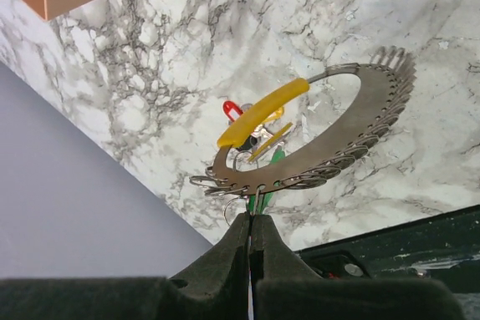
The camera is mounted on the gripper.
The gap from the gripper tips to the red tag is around 270 millimetres.
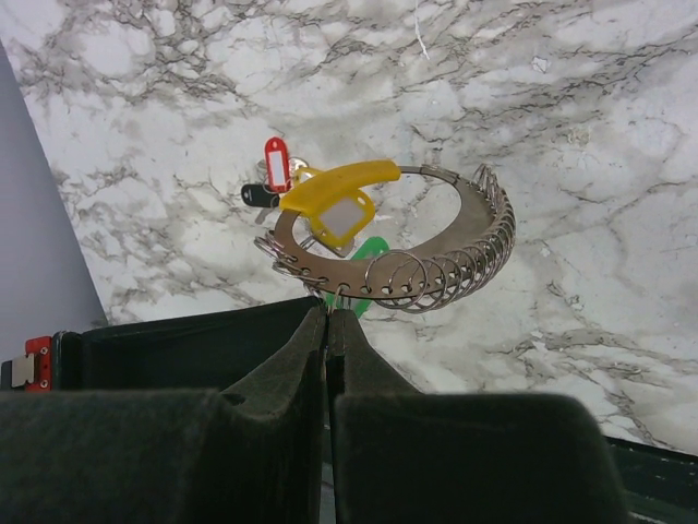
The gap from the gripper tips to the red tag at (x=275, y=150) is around 264 millimetres.
